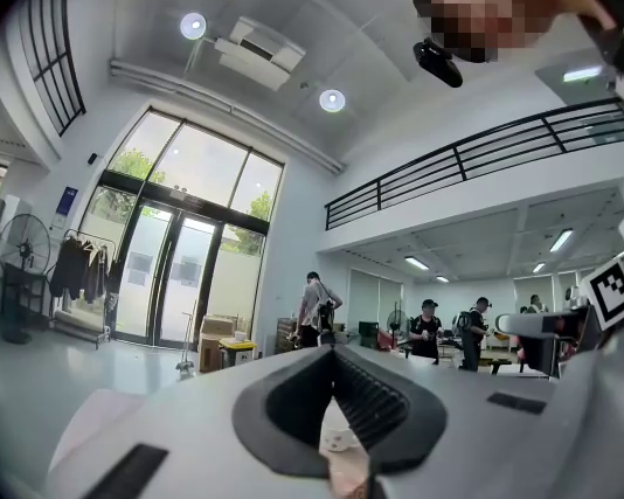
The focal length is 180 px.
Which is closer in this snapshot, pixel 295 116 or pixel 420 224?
pixel 420 224

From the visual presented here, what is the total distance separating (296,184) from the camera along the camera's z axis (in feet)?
13.38

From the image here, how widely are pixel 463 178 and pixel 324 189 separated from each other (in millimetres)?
3269

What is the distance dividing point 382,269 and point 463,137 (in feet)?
14.18

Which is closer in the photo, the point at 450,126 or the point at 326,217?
the point at 450,126

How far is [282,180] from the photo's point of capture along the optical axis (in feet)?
12.87

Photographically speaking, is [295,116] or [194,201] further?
[295,116]

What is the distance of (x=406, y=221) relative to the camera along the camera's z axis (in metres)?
2.45

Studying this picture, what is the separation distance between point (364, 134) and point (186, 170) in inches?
158.30

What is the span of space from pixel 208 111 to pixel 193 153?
1.02m

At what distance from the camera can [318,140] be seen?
4.46 m

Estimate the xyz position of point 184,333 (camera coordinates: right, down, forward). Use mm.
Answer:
(-2253, 1427, 2547)

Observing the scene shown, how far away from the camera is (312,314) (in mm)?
2014

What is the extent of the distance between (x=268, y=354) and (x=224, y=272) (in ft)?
5.55

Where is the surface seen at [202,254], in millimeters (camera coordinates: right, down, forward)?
(-1995, 71, 2981)

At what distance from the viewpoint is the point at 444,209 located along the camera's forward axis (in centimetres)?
201.6

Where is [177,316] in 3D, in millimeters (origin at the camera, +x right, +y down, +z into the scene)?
(-2341, 1111, 2546)

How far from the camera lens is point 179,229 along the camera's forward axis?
110.14 inches

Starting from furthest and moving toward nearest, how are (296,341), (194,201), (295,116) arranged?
(295,116), (194,201), (296,341)

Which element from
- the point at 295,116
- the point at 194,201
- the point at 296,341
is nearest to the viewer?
the point at 296,341

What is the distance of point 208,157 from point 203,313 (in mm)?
3115

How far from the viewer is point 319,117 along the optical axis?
158.24 inches

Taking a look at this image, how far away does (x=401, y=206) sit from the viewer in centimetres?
258.4
